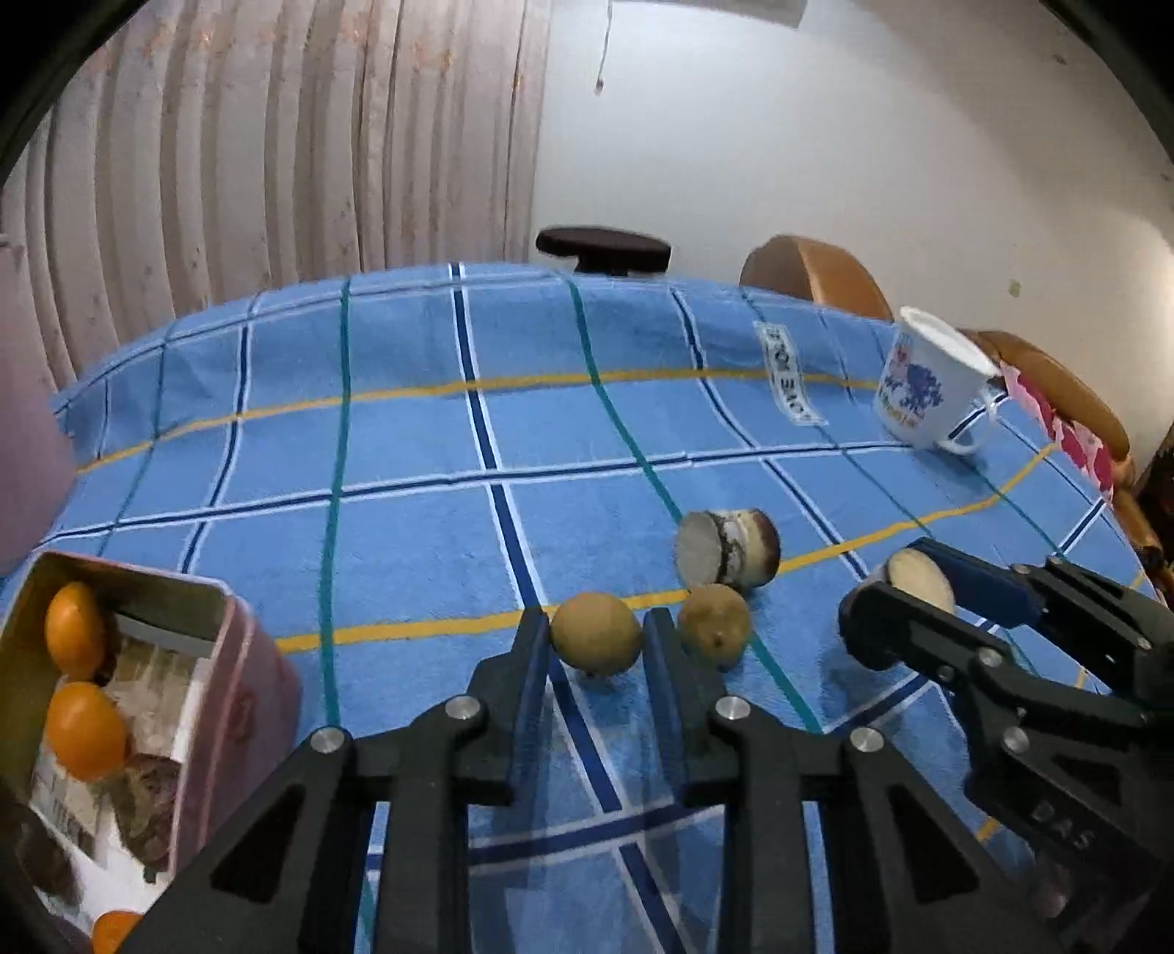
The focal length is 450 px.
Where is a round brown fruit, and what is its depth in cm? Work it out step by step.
Location: (593, 627)
Endpoints: (596, 593), (596, 674)
Apparent span = 674 − 593 = 81 px
True span ≈ 2.4 cm
Distance = focal length × true span / apparent span = 450 × 2.4 / 81 = 13.3 cm
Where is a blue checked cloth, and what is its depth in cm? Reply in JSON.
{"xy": [401, 459], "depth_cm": 21.2}
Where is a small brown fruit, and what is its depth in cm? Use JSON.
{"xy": [715, 624], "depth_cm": 13.7}
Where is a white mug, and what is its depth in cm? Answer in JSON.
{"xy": [935, 372], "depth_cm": 26.0}
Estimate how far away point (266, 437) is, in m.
0.21
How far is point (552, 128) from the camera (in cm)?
176.7
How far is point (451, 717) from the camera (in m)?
0.07
